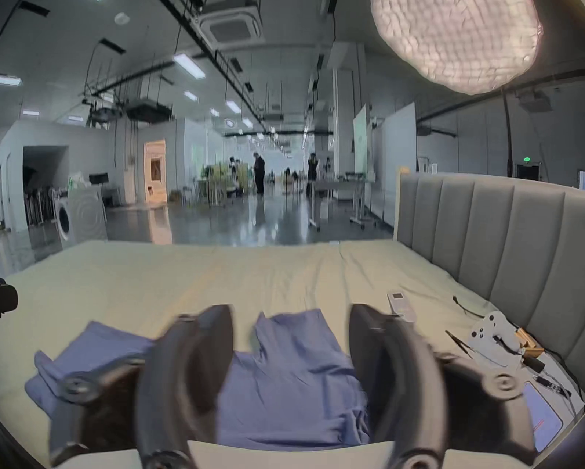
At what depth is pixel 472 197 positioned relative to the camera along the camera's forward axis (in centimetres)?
47.0

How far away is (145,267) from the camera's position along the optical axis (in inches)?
27.48

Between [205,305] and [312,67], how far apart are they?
25.030ft

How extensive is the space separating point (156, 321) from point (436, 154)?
31.278 ft

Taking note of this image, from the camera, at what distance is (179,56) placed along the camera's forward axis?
2.683 m

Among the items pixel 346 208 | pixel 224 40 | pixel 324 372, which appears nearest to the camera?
pixel 324 372

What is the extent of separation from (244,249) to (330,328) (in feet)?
2.014

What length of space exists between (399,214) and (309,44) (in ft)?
20.638

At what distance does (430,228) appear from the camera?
0.701 m

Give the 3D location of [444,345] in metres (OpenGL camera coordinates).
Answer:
(0.321, -0.244, -0.329)

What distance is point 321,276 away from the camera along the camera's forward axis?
2.238ft

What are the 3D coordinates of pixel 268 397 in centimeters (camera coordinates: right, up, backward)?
(-3.8, -26.5, -27.3)

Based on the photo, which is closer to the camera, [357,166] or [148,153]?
[357,166]

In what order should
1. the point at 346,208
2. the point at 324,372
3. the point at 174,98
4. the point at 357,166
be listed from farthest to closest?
the point at 174,98 > the point at 346,208 > the point at 357,166 > the point at 324,372

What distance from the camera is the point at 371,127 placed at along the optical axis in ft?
11.548

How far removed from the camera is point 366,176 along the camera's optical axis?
339.9 cm

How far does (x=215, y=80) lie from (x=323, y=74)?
11.815 feet

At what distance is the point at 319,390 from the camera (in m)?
0.284

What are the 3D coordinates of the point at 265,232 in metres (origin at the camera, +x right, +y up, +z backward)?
(-0.403, 0.028, -3.056)

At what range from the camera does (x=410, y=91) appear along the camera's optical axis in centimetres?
554.4

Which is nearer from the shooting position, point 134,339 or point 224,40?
point 134,339

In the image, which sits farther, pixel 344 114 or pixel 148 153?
pixel 148 153

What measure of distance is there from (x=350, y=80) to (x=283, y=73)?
2467mm
